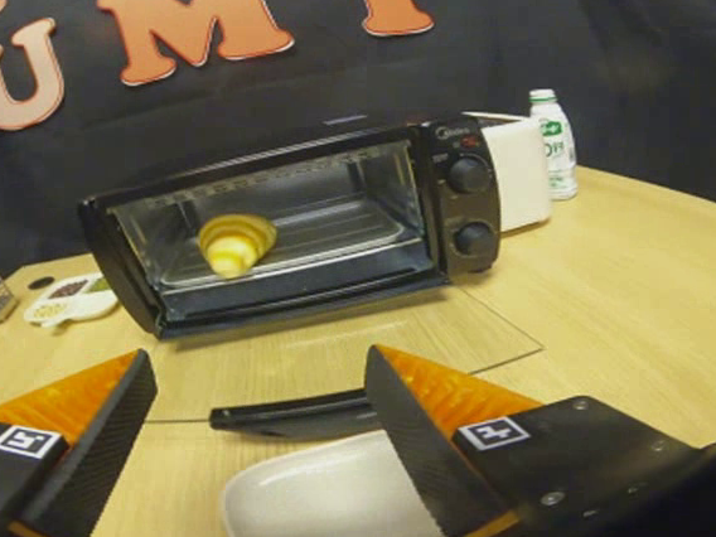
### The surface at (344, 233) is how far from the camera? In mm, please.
about 432 millimeters

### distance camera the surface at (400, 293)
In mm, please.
about 383 millimeters

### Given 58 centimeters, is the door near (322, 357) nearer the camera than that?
yes

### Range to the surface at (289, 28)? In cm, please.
about 72.1 centimeters

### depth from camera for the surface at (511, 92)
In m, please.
about 0.896 meters

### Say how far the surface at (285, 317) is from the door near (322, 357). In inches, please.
about 2.3 inches

